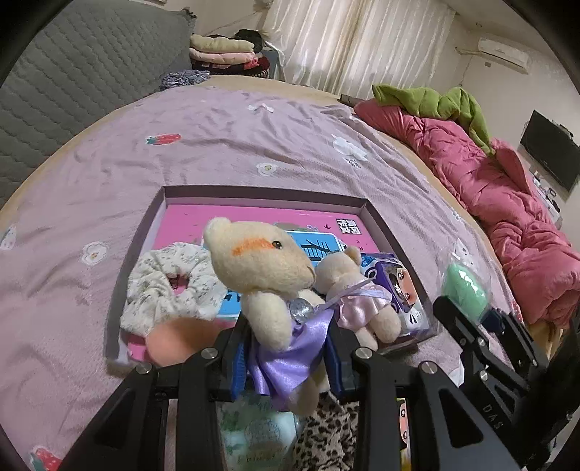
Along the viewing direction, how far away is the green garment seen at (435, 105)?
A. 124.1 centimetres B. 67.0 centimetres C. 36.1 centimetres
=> B
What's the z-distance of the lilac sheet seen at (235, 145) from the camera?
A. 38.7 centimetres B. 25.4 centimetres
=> A
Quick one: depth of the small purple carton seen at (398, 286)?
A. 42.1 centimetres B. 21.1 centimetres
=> B
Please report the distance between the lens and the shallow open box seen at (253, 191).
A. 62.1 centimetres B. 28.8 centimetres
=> B
